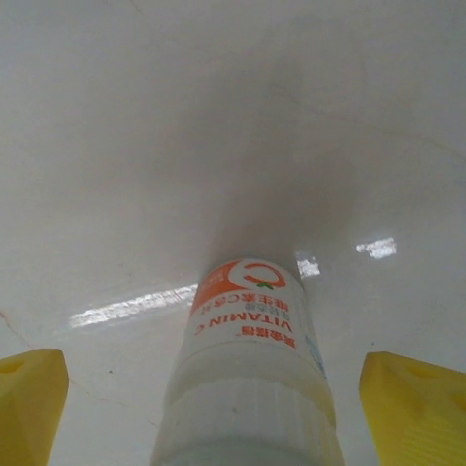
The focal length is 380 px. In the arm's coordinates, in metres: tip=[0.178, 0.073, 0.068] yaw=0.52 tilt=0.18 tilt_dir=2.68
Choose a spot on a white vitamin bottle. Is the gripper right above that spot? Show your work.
White vitamin bottle: pixel (249, 389)
Going straight down, the gripper lands at: (214, 369)
Gap right in the image ≈ 0.009 m
Gap up in the image ≈ 0.005 m (measured parallel to the ground, though from here the point appears below the landing spot)
Image right, in the arm's axes = (cos(yaw), sin(yaw)) = (cos(0.52), sin(0.52)) = (0.868, 0.497)
Image up, in the arm's axes = (-sin(yaw), cos(yaw)) = (-0.497, 0.868)
Move = gap right × image right + gap up × image up = 0.009 × (0.868, 0.497) + 0.005 × (-0.497, 0.868) = (0.005, 0.009) m
Goal = tip + move = (0.178, 0.073) + (0.005, 0.009) = (0.183, 0.082) m
Length of the move = √(0.005² + 0.009²) = 0.010 m
Lined up (within 0.02 m)? 0.010 < 0.02, so yes
